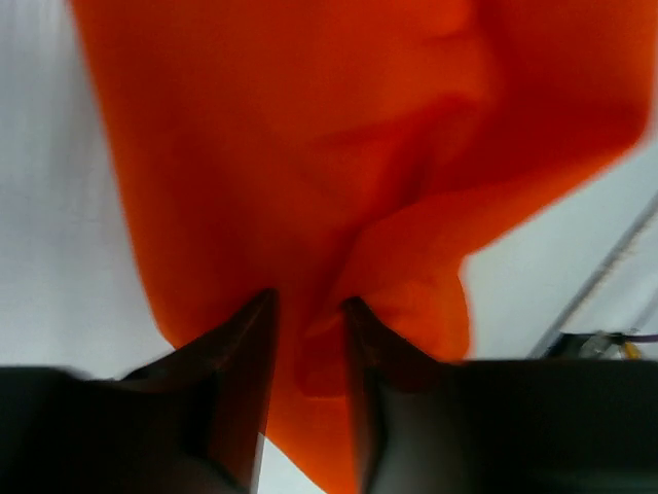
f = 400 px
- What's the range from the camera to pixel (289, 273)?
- Around 165 mm.
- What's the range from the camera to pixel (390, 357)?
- Around 85 mm.
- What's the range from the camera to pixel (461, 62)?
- Around 154 mm.
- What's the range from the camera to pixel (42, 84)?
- Around 112 mm.
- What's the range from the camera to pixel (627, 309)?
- Around 340 mm.
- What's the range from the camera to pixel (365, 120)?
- Around 148 mm.
